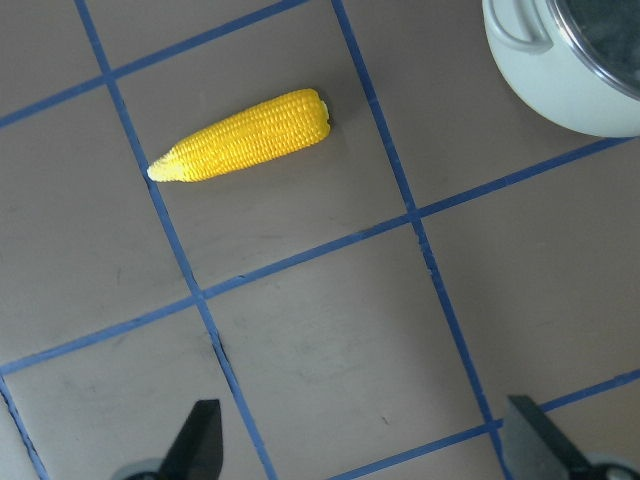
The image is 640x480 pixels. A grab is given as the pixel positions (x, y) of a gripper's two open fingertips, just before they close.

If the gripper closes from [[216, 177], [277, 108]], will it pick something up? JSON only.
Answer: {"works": false, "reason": "too_narrow"}

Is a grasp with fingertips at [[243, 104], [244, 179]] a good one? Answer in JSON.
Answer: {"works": true}

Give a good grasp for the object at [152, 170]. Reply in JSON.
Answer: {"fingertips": [[227, 110], [251, 178]]}

